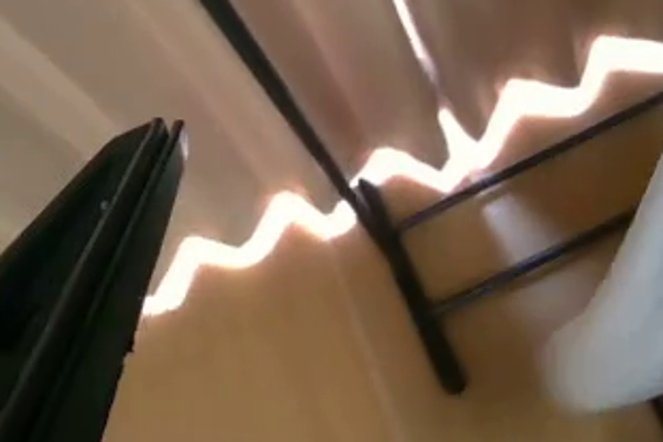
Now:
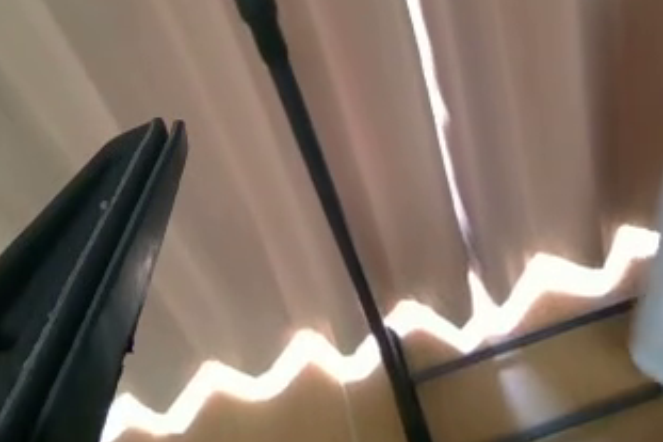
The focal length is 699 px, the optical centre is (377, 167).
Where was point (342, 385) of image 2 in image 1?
[326, 240]
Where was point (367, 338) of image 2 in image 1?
[339, 197]
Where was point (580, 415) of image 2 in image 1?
[574, 240]
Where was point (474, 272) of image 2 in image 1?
[445, 110]
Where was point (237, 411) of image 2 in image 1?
[226, 279]
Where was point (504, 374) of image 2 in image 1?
[489, 210]
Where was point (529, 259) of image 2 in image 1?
[502, 87]
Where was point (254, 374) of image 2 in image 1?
[236, 244]
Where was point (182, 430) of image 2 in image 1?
[176, 306]
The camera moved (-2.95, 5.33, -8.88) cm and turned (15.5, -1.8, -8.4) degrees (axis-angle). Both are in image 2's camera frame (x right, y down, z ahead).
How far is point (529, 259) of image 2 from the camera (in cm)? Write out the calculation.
Same point in image 1: (502, 87)
Lens distortion: small
Corrected for the turn = (502, 87) rotated by (-15.5, 1.8, 8.4) degrees = (523, 298)
Parallax in y = 298 - 259 = 39 px
Pixels from centre = 298 - 167 = 131 px
Depth = (focal length * move down - pixels from centre * move ahead) / parallax = (699 * 5.33 - 131 * (-8.88)) / 39 = (3725.67 - (-1163.28)) / 39 = 4888.95 / 39 = 125.4 cm
